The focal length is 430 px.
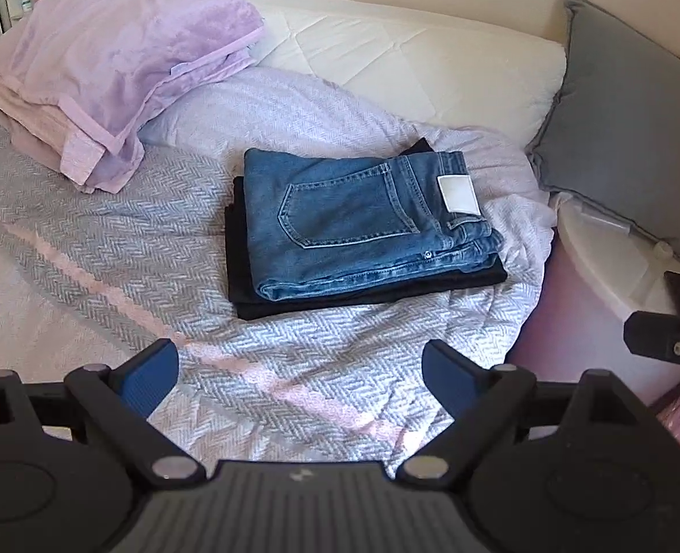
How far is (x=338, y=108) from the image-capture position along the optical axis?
28.73 inches

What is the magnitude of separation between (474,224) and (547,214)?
0.657 ft

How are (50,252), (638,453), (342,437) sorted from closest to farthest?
1. (638,453)
2. (342,437)
3. (50,252)

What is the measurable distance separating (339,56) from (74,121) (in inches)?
19.91

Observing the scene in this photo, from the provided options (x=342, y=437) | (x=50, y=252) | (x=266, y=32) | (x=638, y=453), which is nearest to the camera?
(x=638, y=453)

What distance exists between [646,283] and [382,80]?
23.52 inches

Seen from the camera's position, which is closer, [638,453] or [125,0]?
[638,453]

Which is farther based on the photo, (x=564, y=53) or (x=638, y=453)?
(x=564, y=53)

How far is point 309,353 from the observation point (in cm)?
47.3

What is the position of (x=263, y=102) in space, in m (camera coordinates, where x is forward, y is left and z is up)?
(0.730, 0.136, 0.316)

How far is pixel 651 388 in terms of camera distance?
24.65 inches

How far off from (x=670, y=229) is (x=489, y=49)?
492 millimetres

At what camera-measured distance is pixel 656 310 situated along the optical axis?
539 mm

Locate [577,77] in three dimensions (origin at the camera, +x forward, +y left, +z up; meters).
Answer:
(0.641, -0.445, 0.356)

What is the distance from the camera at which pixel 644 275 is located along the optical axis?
1.954 feet

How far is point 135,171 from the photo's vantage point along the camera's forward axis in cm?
67.1

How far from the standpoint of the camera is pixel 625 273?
59.1 cm

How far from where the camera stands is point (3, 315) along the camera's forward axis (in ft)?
1.636

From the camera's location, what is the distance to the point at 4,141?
74.3 centimetres

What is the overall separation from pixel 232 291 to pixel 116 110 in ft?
1.256

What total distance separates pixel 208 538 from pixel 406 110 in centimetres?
79.0

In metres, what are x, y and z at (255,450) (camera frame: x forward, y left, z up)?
(0.418, 0.086, -0.182)
